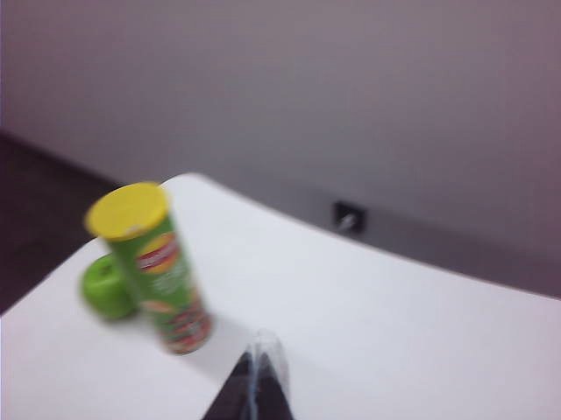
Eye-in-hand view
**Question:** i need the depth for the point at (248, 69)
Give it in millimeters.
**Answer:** 963 mm.

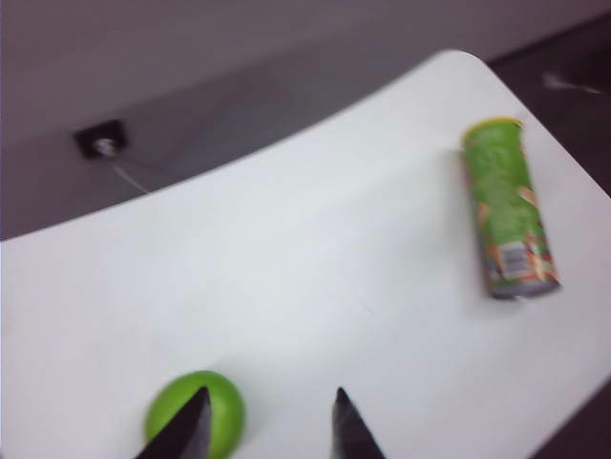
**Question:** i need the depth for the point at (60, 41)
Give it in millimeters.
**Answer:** 664 mm.

